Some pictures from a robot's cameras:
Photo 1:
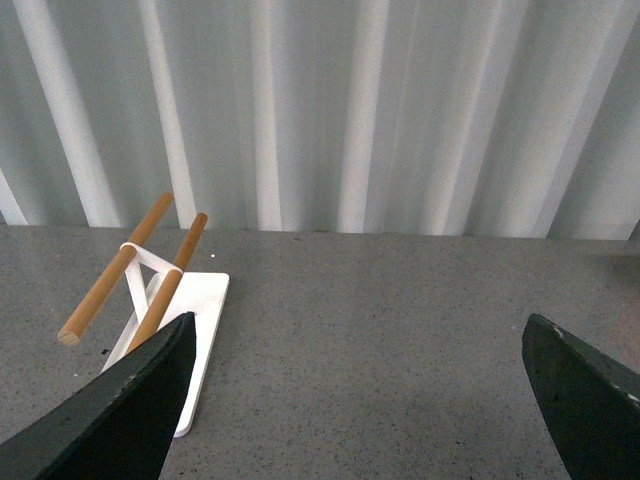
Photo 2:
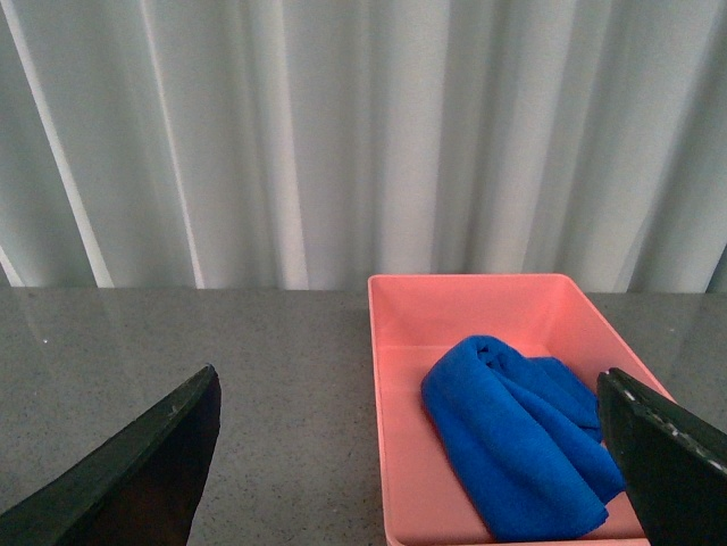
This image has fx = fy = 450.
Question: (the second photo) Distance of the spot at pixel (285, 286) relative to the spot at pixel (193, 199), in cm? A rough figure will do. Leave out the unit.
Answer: 19

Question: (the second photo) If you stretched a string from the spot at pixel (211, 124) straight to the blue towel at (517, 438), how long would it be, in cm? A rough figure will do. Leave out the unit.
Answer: 52

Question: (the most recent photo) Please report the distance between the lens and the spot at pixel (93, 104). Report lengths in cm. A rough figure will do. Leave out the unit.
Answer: 59

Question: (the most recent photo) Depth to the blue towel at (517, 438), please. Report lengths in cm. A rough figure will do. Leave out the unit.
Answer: 36

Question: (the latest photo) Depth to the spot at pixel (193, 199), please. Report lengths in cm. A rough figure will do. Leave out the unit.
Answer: 64

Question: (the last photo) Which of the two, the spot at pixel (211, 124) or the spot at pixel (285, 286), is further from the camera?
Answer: spot at pixel (285, 286)

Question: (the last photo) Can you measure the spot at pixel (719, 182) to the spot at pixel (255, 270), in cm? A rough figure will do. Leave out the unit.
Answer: 68

